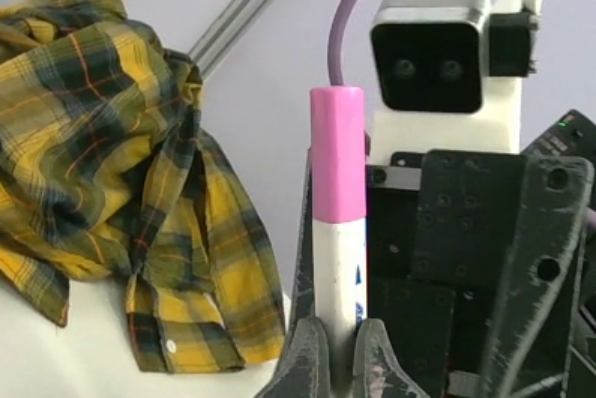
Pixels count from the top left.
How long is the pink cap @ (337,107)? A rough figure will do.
3 cm
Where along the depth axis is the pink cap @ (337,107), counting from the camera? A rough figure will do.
13 cm
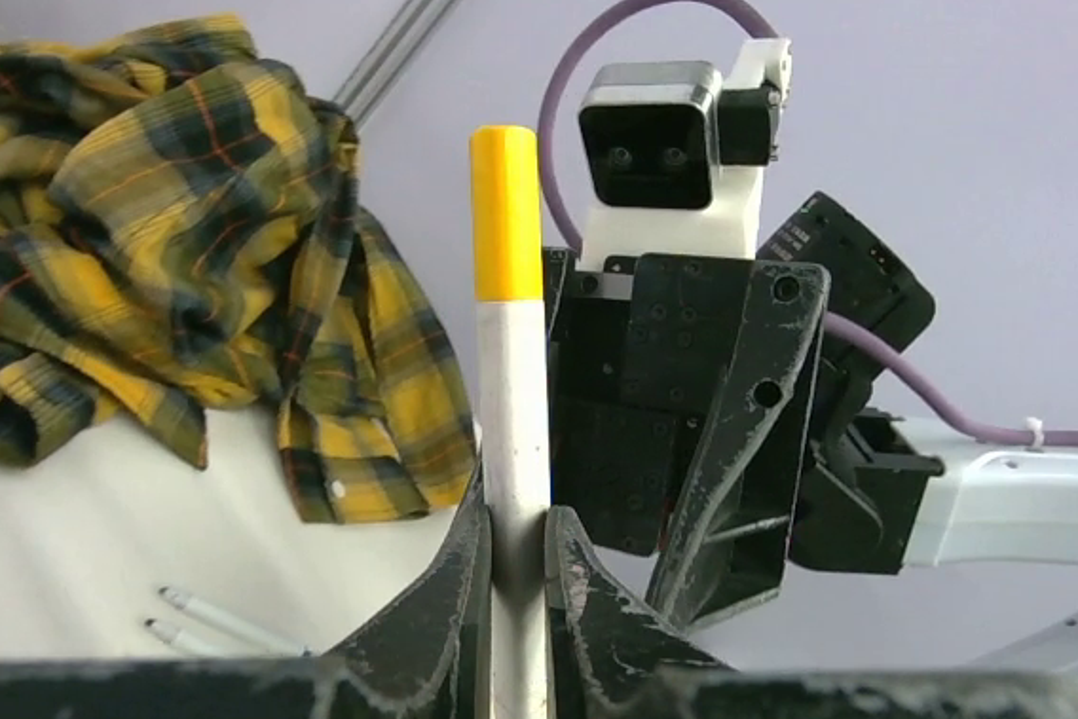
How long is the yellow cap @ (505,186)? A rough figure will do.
3 cm
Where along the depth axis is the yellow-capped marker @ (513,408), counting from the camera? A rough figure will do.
14 cm
